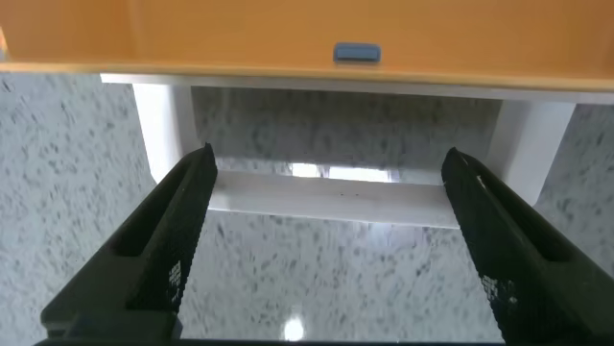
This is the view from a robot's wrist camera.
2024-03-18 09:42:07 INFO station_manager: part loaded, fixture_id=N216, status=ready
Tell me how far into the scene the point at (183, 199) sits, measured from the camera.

Around 89 mm.

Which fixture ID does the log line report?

N216

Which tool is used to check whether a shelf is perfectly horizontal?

A spirit level

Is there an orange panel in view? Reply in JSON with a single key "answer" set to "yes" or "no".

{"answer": "yes"}

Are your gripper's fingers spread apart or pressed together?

Spread apart

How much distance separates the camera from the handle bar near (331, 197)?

Around 129 mm.

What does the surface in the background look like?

It is a grey, speckled, shiny surface that looks like polished stone.

